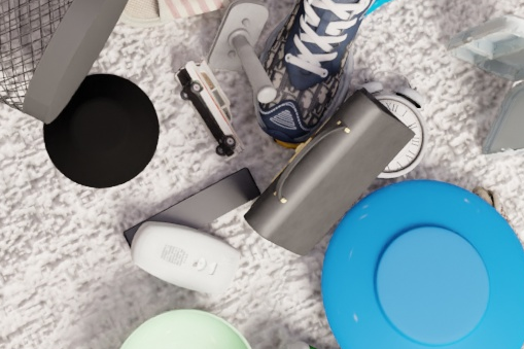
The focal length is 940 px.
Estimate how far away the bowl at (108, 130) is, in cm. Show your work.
Edge pixels: (43, 130), (159, 130)
Actual size across the line of sight: about 12.2 cm
Size in the image = 159 - 43 = 116 px
Depth = focal length * actual size / size in the image = 940 * 12.2 / 116 = 98.9 cm
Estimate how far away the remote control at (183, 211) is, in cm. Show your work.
Edge pixels: (128, 246), (254, 178)
Actual size across the line of sight: about 15.3 cm
Size in the image = sqrt((254 - 128)^2 + (246 - 178)^2) = 143 px
Depth = focal length * actual size / size in the image = 940 * 15.3 / 143 = 100.6 cm
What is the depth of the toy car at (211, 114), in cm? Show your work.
Edge pixels: (185, 64), (236, 152)
Actual size across the line of sight: about 10.9 cm
Size in the image = sqrt((236 - 185)^2 + (152 - 64)^2) = 102 px
Depth = focal length * actual size / size in the image = 940 * 10.9 / 102 = 100.5 cm
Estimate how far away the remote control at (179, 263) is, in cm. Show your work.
Edge pixels: (133, 237), (236, 274)
Actual size across the line of sight: about 11.5 cm
Size in the image = sqrt((236 - 133)^2 + (274 - 237)^2) = 109 px
Depth = focal length * actual size / size in the image = 940 * 11.5 / 109 = 99.2 cm
